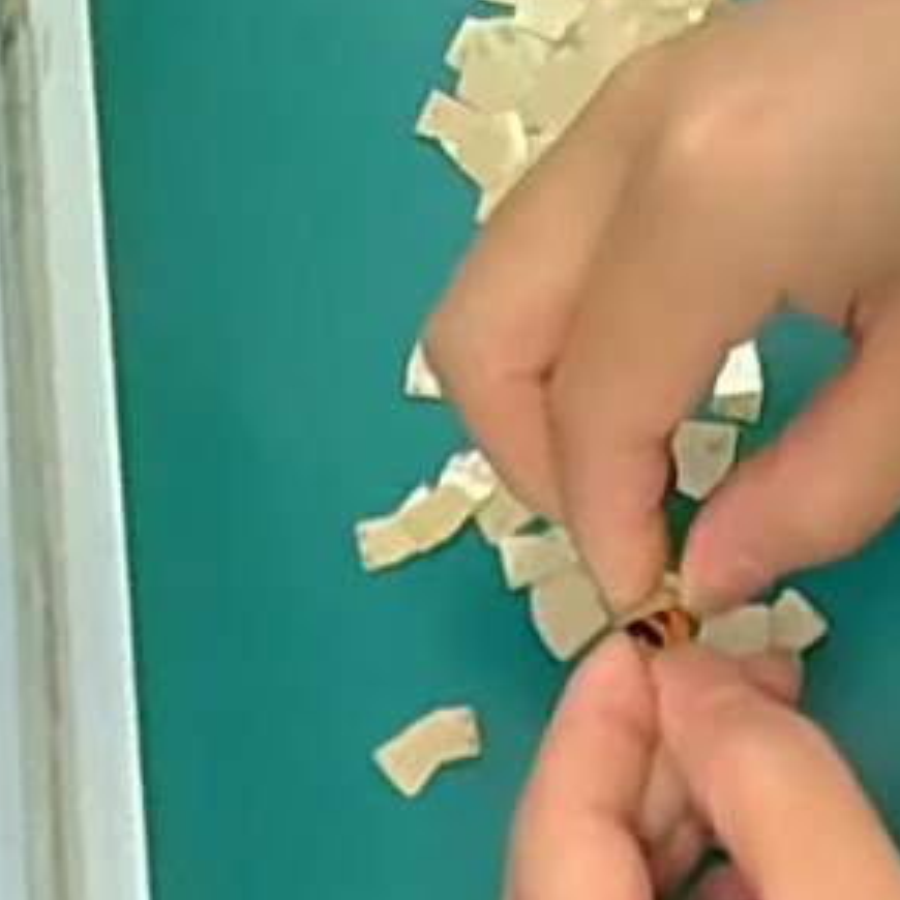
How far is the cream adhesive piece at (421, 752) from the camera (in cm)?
38.3
